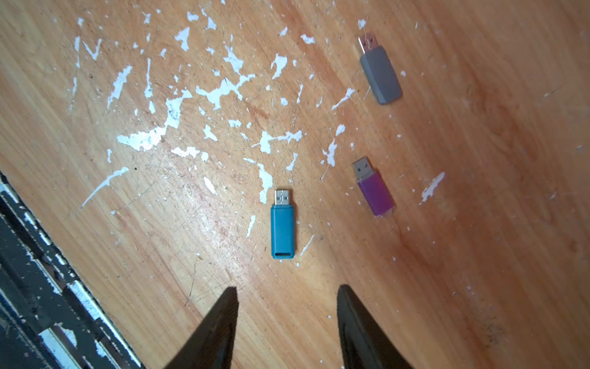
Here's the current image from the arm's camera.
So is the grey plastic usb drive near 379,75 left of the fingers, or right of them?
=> right
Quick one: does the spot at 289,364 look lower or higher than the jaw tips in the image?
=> lower
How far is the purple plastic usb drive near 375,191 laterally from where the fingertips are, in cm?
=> right by 7 cm
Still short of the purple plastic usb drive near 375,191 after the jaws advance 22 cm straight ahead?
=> no
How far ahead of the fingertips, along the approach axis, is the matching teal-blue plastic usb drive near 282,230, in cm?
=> approx. 8 cm
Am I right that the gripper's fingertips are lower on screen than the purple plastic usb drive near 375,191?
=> yes
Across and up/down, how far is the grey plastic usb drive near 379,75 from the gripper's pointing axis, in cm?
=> right by 7 cm and up by 8 cm
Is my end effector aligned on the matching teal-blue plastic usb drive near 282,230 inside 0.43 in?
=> no
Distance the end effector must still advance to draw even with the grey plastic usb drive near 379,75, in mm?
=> approx. 126 mm
